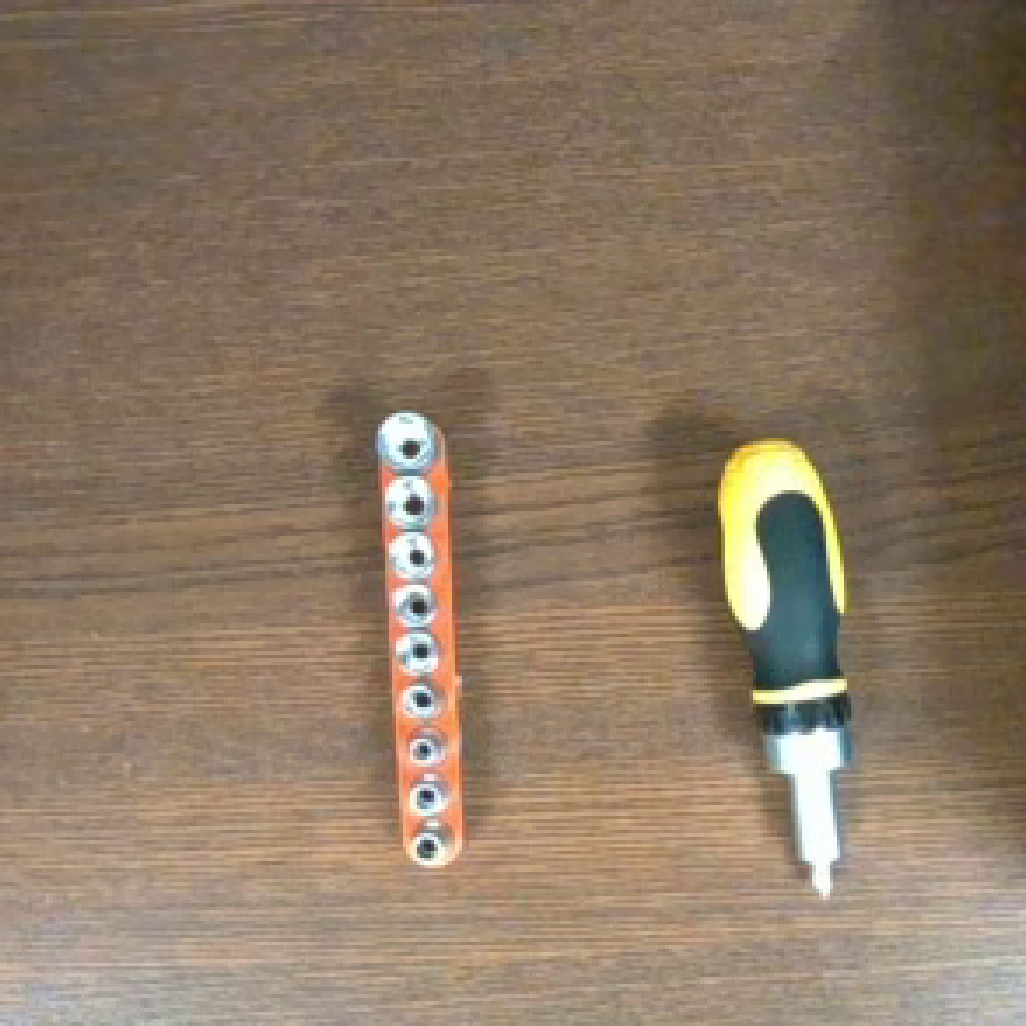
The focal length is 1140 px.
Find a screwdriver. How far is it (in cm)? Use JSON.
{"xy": [782, 534], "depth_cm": 28.3}
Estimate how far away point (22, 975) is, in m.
0.318
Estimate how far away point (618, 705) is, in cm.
31.4
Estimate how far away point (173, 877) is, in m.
0.317
